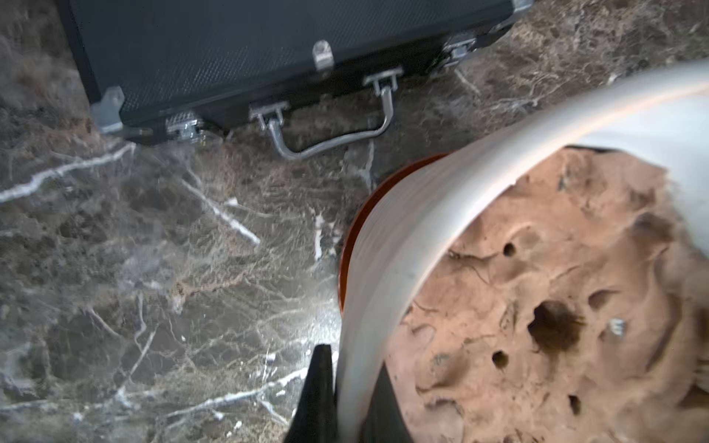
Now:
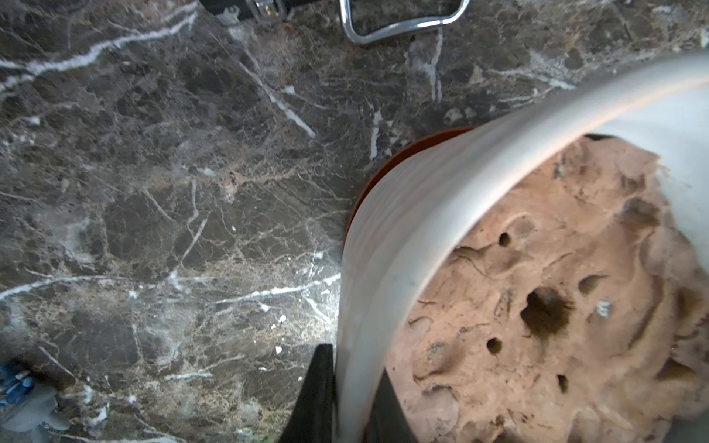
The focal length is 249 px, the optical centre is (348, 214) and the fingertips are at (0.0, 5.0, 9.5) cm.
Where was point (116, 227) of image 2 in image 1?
[59, 348]
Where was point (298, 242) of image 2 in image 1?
[249, 345]
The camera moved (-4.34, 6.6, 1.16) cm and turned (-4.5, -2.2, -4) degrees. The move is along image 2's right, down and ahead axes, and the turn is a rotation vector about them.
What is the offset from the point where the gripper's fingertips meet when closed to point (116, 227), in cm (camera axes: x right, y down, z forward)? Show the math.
Same point in image 1: (59, 348)
Lens distortion: small, but non-square pixels can throw off triangulation
Estimated depth ≈ 22.9 cm
Right of the camera = (x - centre x) * depth / focal length = (116 - 348) * 22.9 / 249 = -21.3 cm
Down from the camera = (y - centre y) * depth / focal length = (227 - 214) * 22.9 / 249 = 1.2 cm
Offset = (right, down, depth) - fingertips = (-21.3, 1.2, 22.9) - (0.0, 5.0, 9.5) = (-21.3, -3.8, 13.4) cm
Between the fingers? no
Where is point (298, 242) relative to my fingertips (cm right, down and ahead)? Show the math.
Same point in image 1: (249, 345)
Lens distortion: small, but non-square pixels can throw off triangulation
Estimated depth ≈ 23.4 cm
Right of the camera ≈ -4.7 cm
Down from the camera ≈ 2.4 cm
Offset = (right, down, depth) - fingertips = (-4.7, 2.4, 23.4) - (0.0, 5.0, 9.5) = (-4.7, -2.6, 13.9) cm
Between the fingers? no
